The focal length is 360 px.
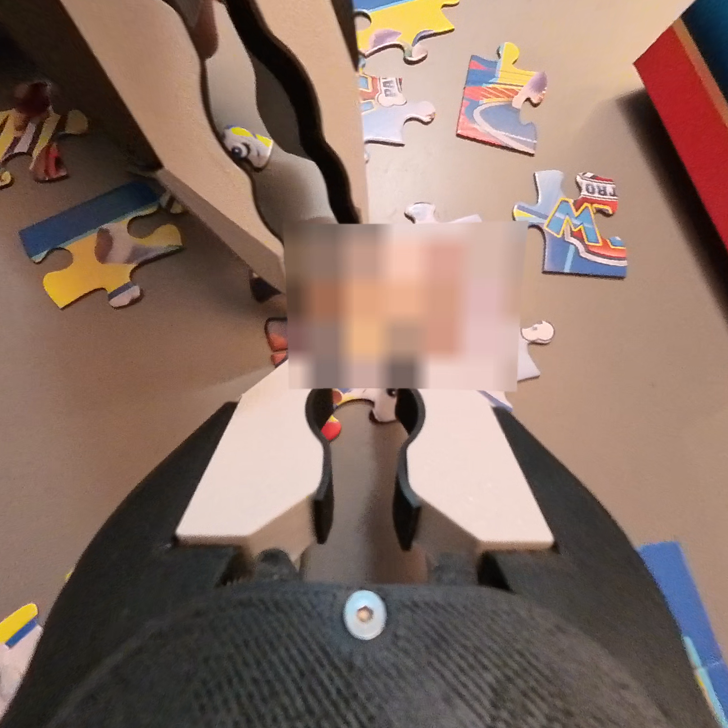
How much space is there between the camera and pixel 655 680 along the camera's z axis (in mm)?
47

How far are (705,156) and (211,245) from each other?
24.5 centimetres

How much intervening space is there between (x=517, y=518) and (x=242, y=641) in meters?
0.049

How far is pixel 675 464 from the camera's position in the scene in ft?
0.536

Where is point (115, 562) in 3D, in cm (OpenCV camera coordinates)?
(-4.1, 3.3, 6.0)

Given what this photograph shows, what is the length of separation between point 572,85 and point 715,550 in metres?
0.250

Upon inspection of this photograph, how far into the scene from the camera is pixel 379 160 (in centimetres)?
18.9

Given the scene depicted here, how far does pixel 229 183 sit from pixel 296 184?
7.4 cm

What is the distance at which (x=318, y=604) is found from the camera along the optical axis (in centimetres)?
5.1

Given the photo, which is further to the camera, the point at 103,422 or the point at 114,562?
the point at 103,422

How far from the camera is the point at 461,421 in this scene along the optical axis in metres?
0.088

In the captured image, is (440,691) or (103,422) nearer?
(440,691)

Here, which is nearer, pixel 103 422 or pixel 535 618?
pixel 535 618

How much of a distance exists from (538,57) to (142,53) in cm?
22.2

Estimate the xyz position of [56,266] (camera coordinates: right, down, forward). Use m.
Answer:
(-0.139, -0.044, 0.165)

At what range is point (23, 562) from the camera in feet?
0.454

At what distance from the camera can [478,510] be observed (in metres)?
0.068

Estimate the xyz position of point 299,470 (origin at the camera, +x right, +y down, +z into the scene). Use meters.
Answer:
(-0.013, 0.022, 0.076)

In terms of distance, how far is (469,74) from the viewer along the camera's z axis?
0.672 ft

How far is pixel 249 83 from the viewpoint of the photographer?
0.638 feet

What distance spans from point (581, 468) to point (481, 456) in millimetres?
112
